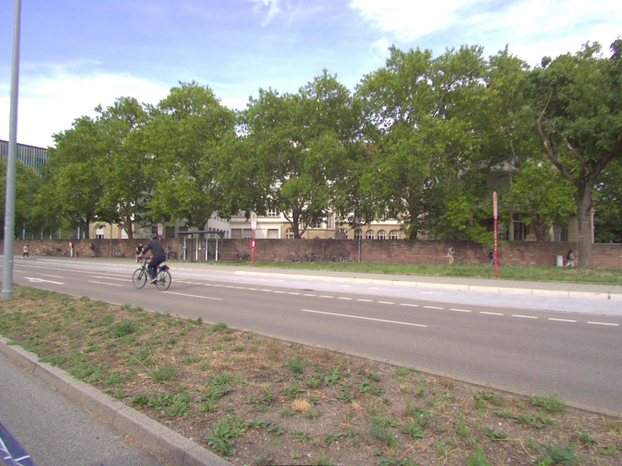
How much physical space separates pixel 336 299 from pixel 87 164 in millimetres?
42227

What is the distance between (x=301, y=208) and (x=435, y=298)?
28.7 meters

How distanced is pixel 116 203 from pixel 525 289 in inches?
1438

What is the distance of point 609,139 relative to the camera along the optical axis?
1614cm

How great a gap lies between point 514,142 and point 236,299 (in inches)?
1357

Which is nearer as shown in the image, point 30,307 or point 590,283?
point 30,307

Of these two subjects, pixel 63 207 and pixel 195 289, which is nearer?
pixel 195 289

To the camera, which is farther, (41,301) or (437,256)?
(437,256)

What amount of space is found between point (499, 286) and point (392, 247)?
2159 cm

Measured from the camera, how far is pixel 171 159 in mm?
35343

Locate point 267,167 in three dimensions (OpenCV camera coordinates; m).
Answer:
(-3.88, -5.65, 34.47)

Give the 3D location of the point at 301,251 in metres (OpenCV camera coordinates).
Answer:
(-0.93, 1.75, 37.80)

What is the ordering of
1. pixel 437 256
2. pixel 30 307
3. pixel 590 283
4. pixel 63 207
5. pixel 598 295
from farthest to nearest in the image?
pixel 63 207 → pixel 437 256 → pixel 590 283 → pixel 598 295 → pixel 30 307

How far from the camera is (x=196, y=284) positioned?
17390 mm

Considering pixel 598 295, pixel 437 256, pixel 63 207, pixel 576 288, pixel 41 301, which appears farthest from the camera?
pixel 63 207

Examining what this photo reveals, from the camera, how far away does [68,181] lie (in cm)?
3666

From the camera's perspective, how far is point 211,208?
37215 mm

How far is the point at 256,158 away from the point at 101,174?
1528 cm

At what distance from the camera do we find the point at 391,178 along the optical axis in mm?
34300

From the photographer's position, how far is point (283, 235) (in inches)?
2771

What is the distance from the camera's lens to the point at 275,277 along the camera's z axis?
66.7ft

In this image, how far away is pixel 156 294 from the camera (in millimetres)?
12477

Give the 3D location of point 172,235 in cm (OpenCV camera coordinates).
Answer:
(-2001, 29, 5530)
